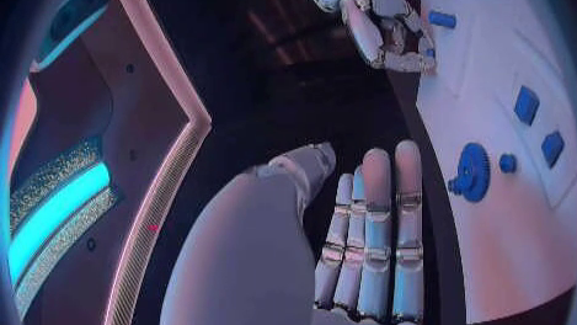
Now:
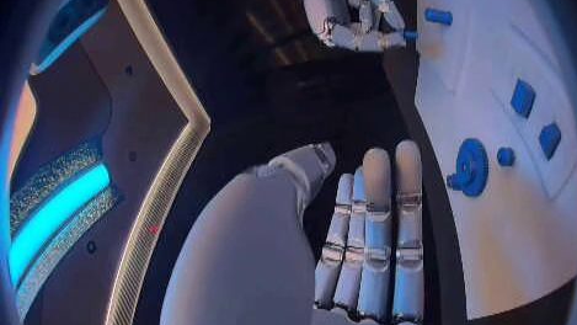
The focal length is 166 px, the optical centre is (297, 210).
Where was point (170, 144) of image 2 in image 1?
[170, 143]
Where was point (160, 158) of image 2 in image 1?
[161, 156]
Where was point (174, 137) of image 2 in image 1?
[174, 136]
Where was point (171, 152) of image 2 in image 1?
[172, 150]
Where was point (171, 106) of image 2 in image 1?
[172, 105]
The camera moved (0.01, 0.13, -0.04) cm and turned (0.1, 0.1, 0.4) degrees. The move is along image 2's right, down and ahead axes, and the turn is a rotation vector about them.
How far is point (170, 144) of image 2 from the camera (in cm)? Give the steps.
Match in image 1: (170, 143)
Lens distortion: too large to triangulate
Estimated depth: about 127.0 cm
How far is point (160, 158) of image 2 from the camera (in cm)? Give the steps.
Match in image 1: (161, 156)
Lens distortion: too large to triangulate
Estimated depth: about 120.7 cm
